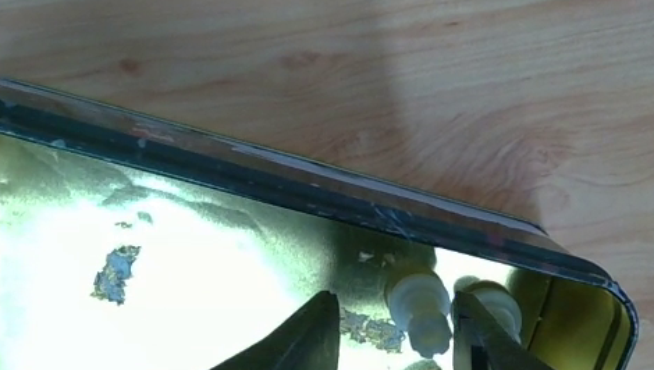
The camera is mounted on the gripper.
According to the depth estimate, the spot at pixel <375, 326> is one hundred seventy-two millimetres from the camera.
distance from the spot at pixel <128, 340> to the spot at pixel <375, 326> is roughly sixty-nine millimetres
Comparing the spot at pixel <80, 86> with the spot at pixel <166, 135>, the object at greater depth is the spot at pixel <80, 86>.
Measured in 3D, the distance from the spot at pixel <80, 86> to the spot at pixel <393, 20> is eighty-four millimetres.
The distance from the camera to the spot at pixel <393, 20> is one hundred sixty-five millimetres.
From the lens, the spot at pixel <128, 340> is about one hundred seventy-six millimetres away.
